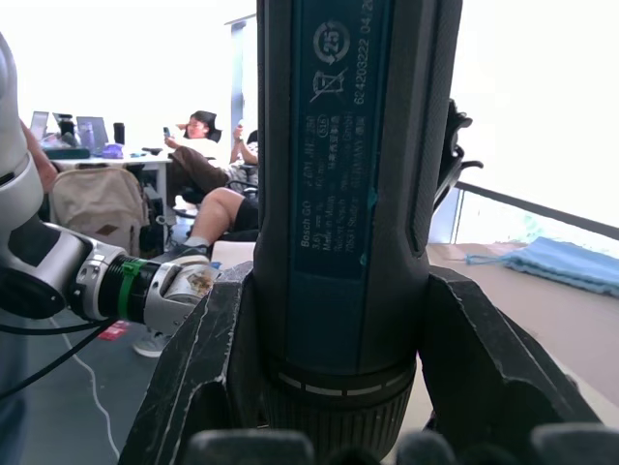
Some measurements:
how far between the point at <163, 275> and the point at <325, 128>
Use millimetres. About 296 millimetres.
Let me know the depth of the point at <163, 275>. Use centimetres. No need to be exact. Estimated at 32 centimetres.
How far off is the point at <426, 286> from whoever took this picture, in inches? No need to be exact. Around 3 inches.
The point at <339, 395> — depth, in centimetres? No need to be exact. 8 centimetres from the camera.
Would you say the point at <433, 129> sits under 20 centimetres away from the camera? yes
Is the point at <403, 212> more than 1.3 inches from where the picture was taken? yes
